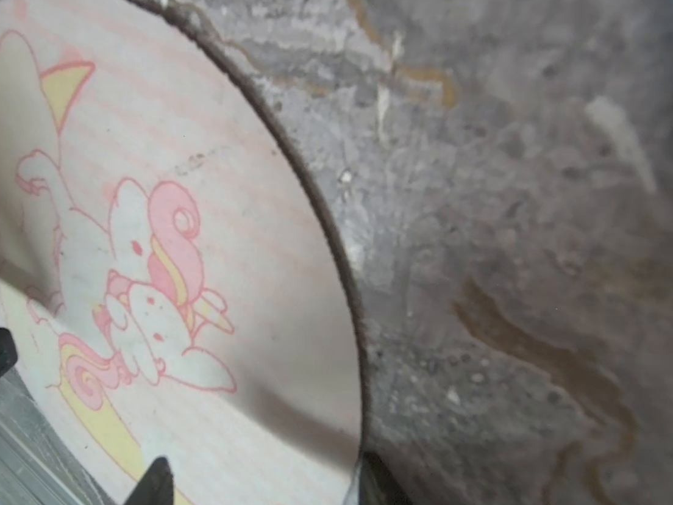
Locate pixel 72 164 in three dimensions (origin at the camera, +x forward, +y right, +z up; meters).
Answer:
(0.108, -0.077, 0.024)

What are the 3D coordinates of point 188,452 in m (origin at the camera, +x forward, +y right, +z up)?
(0.131, -0.050, -0.062)

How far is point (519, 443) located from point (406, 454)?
0.075 feet

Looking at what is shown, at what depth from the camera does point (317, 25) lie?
0.227ft

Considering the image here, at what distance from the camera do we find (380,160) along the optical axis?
0.238 feet

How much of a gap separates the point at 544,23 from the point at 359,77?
2.6cm

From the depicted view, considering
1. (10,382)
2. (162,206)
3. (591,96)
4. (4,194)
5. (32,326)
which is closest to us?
(591,96)

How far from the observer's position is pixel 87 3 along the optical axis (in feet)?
0.287

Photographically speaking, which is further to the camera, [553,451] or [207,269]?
[207,269]

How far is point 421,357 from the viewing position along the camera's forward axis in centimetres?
8.2

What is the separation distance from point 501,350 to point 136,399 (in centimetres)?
11.9

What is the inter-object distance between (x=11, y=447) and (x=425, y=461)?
0.260m

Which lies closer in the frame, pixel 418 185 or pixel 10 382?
pixel 418 185

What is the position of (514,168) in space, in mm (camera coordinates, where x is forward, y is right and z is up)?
(65, 25, 12)

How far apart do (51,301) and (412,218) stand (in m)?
0.139

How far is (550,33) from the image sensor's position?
0.058m

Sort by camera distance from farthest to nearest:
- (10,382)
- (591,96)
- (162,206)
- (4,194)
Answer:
(10,382), (4,194), (162,206), (591,96)

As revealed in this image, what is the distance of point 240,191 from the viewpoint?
8.7 cm

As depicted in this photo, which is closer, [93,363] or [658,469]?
[658,469]

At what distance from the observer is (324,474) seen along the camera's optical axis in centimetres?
10.5

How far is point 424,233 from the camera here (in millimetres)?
74

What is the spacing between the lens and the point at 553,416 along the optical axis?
7.6 centimetres

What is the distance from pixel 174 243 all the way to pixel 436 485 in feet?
0.261
